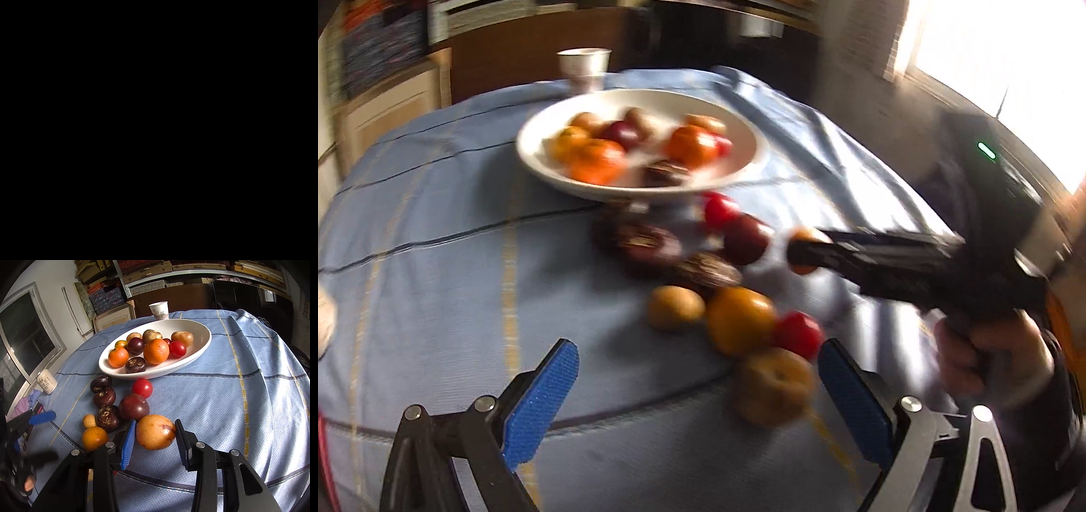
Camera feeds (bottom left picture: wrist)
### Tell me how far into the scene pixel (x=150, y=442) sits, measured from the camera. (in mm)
About 103mm from the camera.

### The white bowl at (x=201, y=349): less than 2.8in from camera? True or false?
False.

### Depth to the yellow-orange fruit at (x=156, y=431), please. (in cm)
Roughly 10.4cm.

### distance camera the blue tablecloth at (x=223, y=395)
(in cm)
Its depth is about 14.7cm.

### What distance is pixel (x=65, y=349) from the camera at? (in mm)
Somewhere near 1068mm.

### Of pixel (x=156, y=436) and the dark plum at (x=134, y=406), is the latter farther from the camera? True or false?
True.

